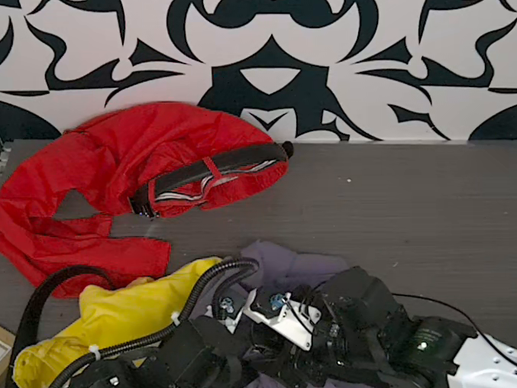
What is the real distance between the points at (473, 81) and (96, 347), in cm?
92.2
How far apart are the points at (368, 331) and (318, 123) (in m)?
0.692
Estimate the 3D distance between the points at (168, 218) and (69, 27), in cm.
38.9
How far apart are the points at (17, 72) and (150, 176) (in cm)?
35.0
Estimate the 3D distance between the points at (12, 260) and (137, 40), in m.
0.458
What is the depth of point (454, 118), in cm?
122.9
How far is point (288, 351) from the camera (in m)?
0.699
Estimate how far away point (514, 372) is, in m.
0.530
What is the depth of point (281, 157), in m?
1.089
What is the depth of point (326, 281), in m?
0.646
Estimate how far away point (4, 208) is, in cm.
96.8
